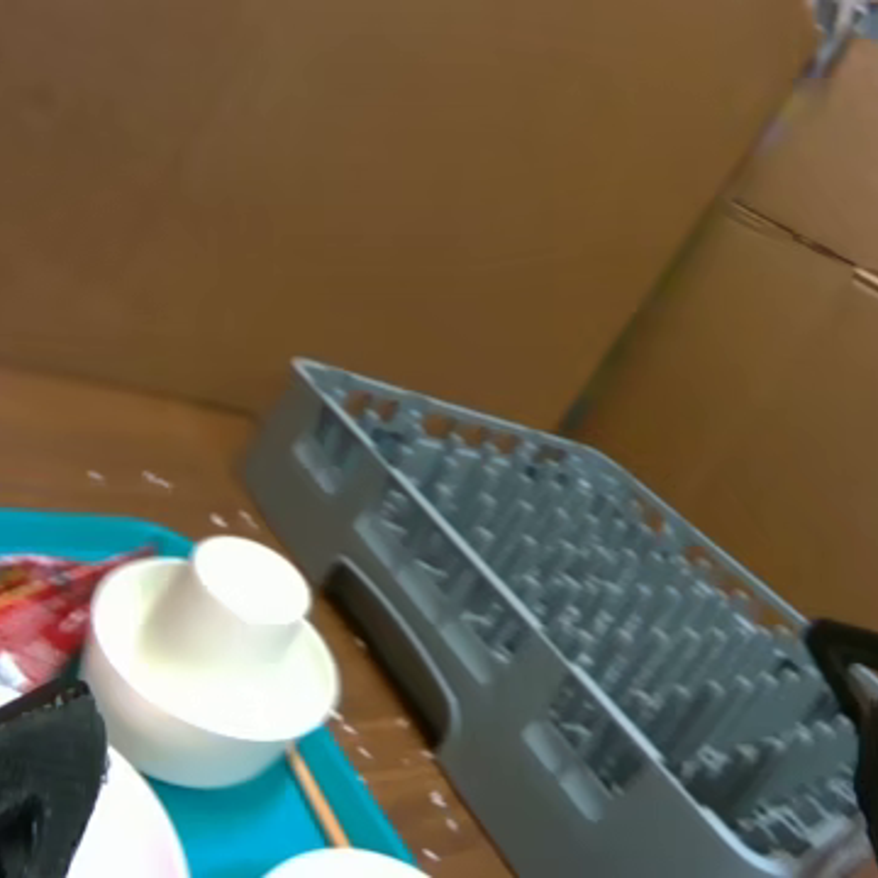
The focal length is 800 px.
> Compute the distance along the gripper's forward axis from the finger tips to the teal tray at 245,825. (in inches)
Approximately 7 inches.
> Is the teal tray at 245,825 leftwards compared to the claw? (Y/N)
Y.
